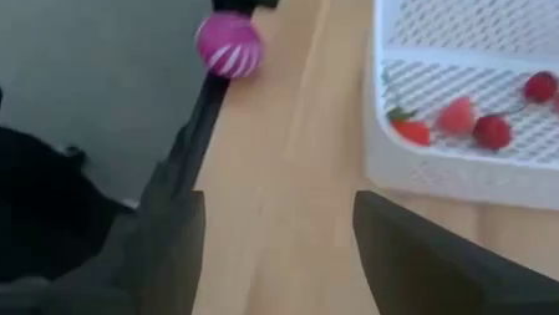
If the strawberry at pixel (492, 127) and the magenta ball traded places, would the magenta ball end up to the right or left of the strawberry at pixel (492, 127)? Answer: Right.
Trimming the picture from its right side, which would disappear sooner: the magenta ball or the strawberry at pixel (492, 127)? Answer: The strawberry.
